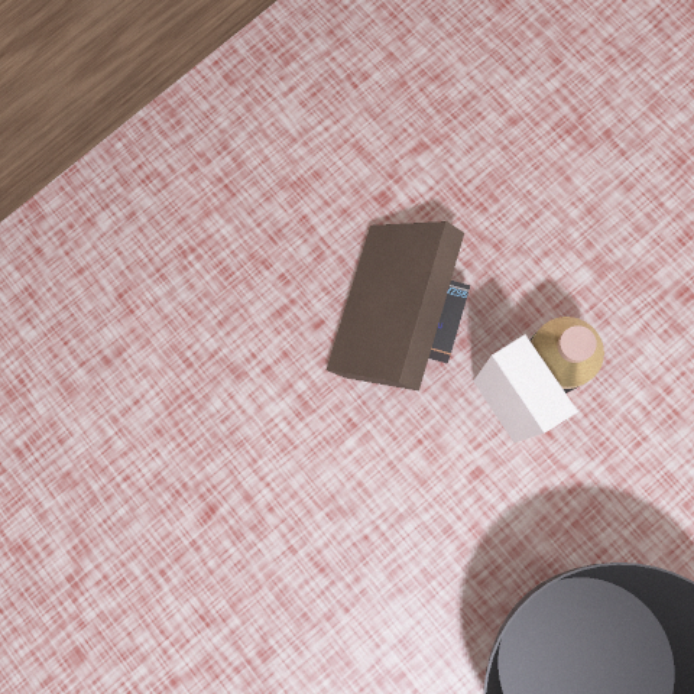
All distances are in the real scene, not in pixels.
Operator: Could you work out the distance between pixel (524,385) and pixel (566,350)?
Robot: 0.060 meters
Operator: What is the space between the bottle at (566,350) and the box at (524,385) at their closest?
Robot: 0.008 meters
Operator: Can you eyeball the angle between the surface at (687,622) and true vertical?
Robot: 11 deg
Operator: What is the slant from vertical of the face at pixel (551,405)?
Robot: 90 deg
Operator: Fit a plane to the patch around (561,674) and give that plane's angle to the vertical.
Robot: 90 deg
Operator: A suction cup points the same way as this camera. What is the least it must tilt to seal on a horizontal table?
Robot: 10 deg
